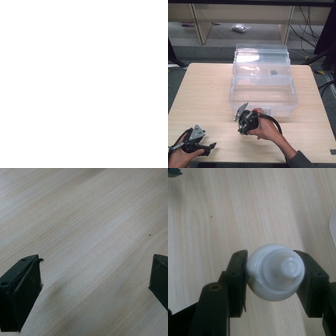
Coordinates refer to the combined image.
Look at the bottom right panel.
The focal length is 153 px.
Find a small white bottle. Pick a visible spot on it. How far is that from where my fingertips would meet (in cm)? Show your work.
Where the fingertips would meet: pixel (267, 260), depth ≈ 11.2 cm
Small white bottle: pixel (274, 272), depth ≈ 7.6 cm
Forward = object depth - fingertip depth = 7.6 - 11.2 = -3.6 cm
Right of the fingertips ≈ 0.1 cm
Down from the fingertips ≈ 0.4 cm
Distance = √(forward² + right² + down²) = √((-3.6)² + 0.1² + 0.4²) = 3.6 cm
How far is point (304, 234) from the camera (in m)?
0.171
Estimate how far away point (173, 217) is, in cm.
16.9
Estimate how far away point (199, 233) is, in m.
0.167
